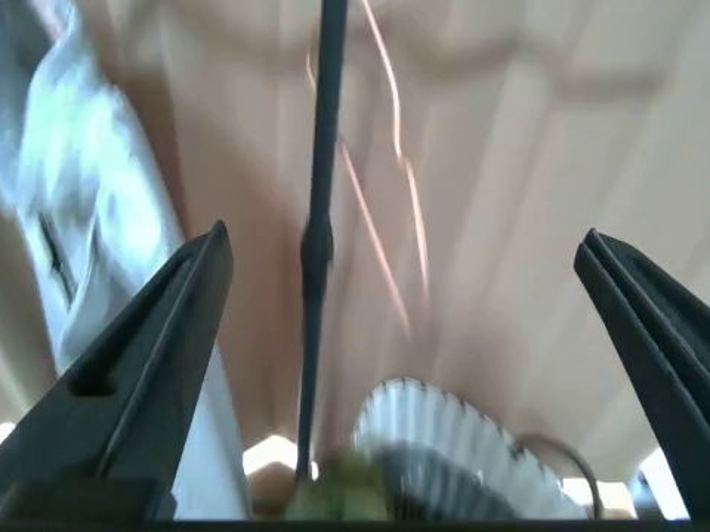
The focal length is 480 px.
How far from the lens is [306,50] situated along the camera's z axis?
1.790ft

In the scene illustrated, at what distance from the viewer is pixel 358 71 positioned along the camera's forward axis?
0.568 metres

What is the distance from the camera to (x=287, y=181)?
64.7cm

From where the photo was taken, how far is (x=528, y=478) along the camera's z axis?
755 mm

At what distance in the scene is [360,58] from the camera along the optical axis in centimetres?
55.7
